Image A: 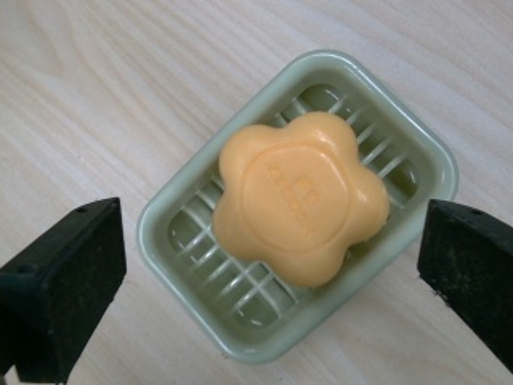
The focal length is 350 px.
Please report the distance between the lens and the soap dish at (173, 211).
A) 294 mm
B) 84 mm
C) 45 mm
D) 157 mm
D) 157 mm
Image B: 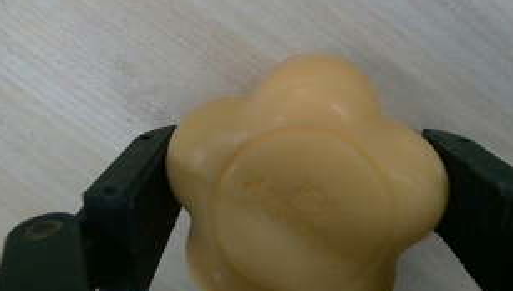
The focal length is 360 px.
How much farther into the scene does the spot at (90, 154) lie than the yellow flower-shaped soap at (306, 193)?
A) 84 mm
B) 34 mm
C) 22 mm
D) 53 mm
D) 53 mm
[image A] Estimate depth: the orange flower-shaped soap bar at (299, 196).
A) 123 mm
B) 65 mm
A) 123 mm
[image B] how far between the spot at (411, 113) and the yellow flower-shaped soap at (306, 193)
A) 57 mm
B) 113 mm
A) 57 mm
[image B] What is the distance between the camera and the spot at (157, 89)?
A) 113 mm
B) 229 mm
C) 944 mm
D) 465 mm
A) 113 mm
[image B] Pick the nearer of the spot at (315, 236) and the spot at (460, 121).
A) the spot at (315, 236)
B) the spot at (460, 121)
A) the spot at (315, 236)
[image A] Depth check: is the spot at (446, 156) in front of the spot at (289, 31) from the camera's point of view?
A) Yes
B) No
A) Yes
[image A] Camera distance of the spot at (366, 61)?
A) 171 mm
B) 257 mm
A) 171 mm
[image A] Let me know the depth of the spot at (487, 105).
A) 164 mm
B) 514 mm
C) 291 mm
A) 164 mm
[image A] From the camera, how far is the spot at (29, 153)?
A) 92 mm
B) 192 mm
B) 192 mm
